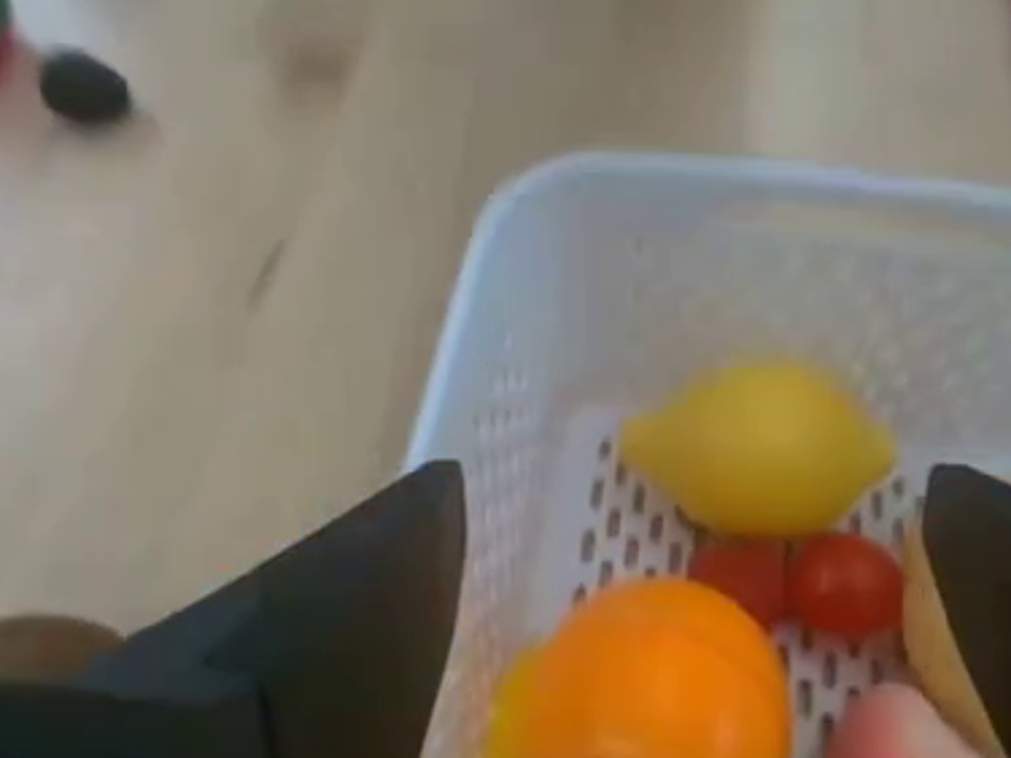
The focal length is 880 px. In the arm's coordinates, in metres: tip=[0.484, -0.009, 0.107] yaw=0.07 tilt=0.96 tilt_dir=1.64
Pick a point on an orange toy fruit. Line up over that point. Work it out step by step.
Orange toy fruit: at (659, 716)
Where the gripper would land: (656, 671)
Offset right in the image ≈ 0.000 m
Offset up in the image ≈ -0.008 m
Image right, in the arm's axes = (cos(yaw), sin(yaw)) = (cos(0.07), sin(0.07)) = (0.998, 0.070)
Image up, in the arm's axes = (-sin(yaw), cos(yaw)) = (-0.070, 0.998)
Move = offset right × image right + offset up × image up = 0.000 × (0.998, 0.070) + (-0.008) × (-0.070, 0.998) = (0.001, -0.008) m
New position = tip + move = (0.484, -0.009) + (0.001, -0.008) = (0.485, -0.017) m
Length of the move = √(0.001² + (-0.008)²) = 0.008 m
Lined up already (within 0.02 m)? 0.008 < 0.02, so yes
